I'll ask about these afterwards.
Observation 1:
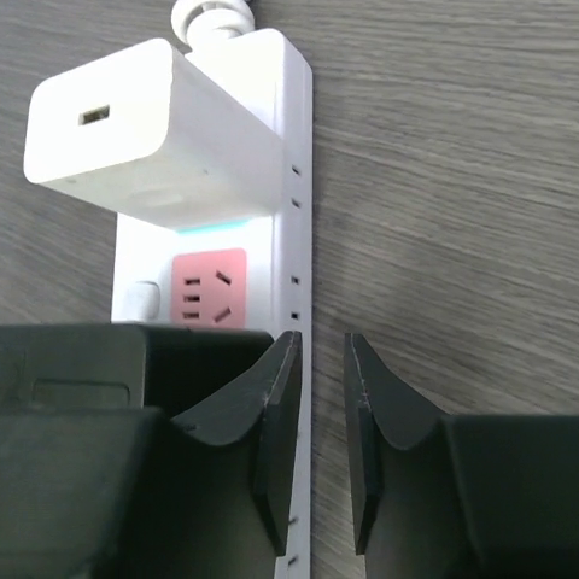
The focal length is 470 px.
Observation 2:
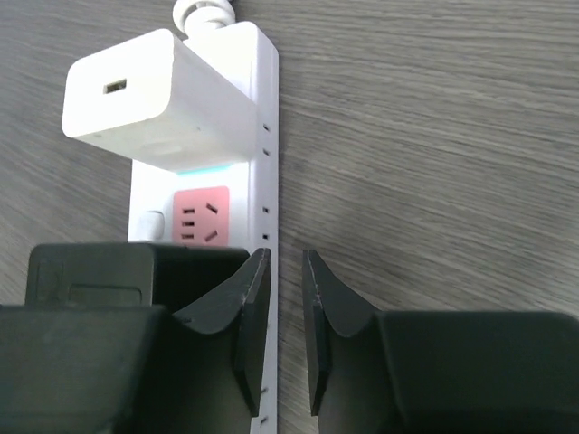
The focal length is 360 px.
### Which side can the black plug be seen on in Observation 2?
Left

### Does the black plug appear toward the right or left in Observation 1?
Left

